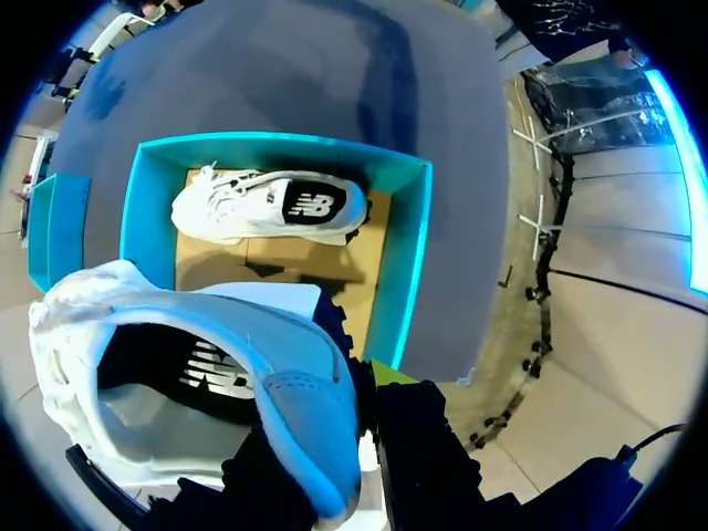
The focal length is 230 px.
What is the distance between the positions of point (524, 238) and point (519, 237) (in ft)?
0.191

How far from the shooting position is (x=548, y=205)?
1205 millimetres

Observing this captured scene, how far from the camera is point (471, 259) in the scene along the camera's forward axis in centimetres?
38.0

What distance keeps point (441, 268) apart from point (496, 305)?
1.193 metres

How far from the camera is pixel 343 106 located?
32.6 centimetres

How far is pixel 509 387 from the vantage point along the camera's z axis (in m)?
1.401

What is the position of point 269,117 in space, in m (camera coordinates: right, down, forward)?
(-0.140, -0.259, 0.317)

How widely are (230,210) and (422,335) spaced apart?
1.174 feet

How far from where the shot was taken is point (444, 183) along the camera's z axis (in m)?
0.358

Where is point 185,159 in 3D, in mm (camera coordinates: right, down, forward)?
(-249, -165, 254)

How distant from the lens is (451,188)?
36.1cm

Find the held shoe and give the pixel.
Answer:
(166,365)

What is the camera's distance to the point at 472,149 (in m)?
0.354

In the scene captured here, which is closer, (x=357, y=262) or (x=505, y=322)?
(x=357, y=262)

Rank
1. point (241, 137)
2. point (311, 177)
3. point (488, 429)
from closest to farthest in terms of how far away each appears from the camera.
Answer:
point (241, 137) < point (311, 177) < point (488, 429)

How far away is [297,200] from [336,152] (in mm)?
102

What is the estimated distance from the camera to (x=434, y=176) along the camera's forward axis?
35.5 centimetres

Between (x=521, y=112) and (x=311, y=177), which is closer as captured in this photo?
(x=311, y=177)
